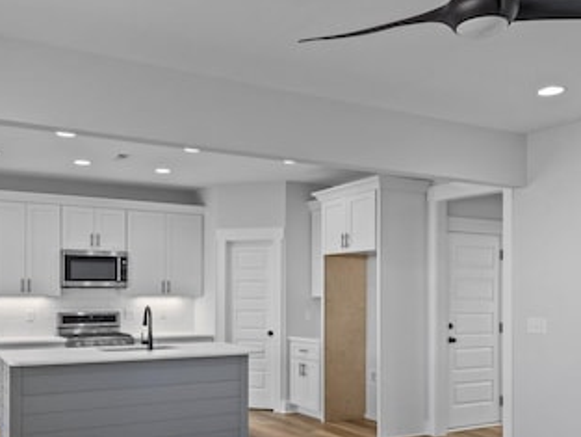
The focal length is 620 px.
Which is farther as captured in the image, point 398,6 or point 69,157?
point 69,157

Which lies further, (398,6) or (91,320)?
(91,320)

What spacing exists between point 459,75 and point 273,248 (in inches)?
149

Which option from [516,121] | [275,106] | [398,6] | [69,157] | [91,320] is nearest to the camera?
[398,6]

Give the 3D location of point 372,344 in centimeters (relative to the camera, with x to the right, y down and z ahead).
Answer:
(90, 142, 686)

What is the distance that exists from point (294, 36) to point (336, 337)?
410 centimetres

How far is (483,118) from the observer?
4802 millimetres

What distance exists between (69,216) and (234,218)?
1.92 metres

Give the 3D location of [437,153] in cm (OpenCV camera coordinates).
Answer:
(108, -47, 477)

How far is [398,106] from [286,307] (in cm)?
328

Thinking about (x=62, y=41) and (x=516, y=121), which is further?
(x=516, y=121)

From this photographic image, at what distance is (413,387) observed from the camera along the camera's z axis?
5.92 metres

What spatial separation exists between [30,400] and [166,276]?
321 cm

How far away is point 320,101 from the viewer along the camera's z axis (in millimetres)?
4239

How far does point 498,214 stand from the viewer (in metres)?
6.64

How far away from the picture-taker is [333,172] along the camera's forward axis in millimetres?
6829

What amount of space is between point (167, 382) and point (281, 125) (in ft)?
7.92

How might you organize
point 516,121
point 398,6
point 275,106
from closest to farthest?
point 398,6, point 275,106, point 516,121

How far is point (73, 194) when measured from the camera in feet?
24.3

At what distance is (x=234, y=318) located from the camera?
288 inches

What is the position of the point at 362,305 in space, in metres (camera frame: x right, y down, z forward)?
(0.80, 0.99, 6.92)

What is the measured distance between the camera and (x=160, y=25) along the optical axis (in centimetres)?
312

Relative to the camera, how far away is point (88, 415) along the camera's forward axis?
4.68 m
